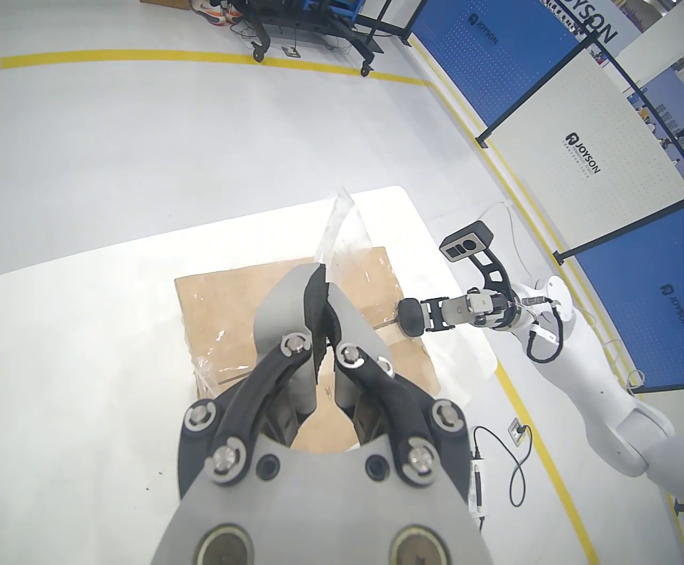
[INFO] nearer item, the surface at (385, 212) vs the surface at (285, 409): The surface at (285, 409).
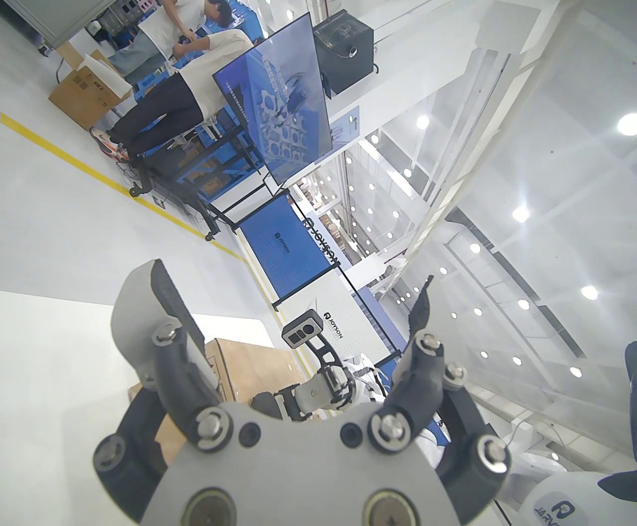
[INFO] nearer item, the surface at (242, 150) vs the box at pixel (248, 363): The box at pixel (248, 363).
